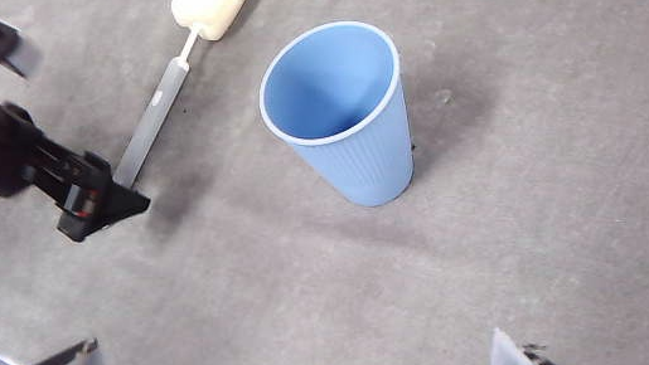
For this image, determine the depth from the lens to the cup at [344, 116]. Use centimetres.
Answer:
40.0 centimetres
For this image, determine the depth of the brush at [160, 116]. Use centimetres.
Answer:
50.9 centimetres
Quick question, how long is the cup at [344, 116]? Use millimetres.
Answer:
113 millimetres
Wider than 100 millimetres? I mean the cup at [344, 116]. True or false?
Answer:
False
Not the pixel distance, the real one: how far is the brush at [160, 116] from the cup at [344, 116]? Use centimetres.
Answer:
19.3 centimetres
